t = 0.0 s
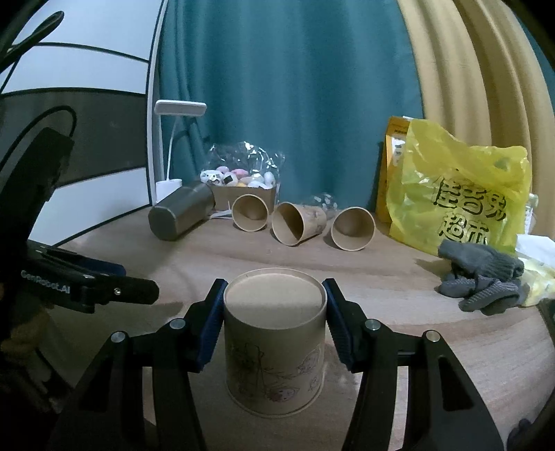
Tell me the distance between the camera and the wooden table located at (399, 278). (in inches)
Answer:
9.8
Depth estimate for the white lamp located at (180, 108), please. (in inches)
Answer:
18.7
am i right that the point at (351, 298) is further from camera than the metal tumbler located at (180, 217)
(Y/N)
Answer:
N
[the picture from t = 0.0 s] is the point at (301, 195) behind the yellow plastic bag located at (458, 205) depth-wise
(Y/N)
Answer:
Y
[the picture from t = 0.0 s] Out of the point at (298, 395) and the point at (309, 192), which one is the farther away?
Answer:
point at (309, 192)
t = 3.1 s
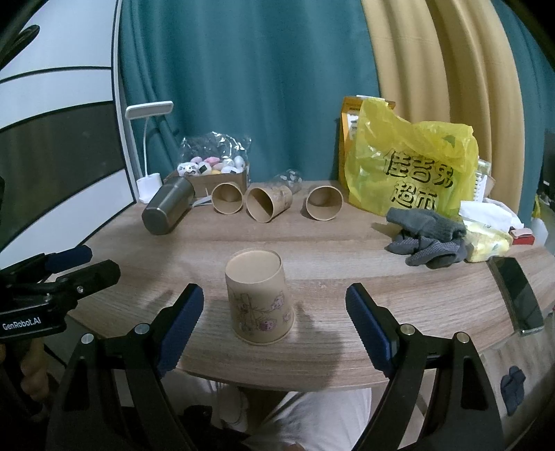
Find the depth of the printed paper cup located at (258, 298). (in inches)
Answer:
6.8
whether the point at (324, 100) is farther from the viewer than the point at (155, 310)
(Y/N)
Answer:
Y
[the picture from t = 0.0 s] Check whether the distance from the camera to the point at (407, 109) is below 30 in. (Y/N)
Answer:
Y
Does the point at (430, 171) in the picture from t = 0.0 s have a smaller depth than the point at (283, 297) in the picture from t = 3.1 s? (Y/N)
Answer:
N
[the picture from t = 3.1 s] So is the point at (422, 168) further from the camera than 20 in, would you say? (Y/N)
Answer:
N
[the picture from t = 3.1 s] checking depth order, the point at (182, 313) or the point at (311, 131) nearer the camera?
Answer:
point at (182, 313)
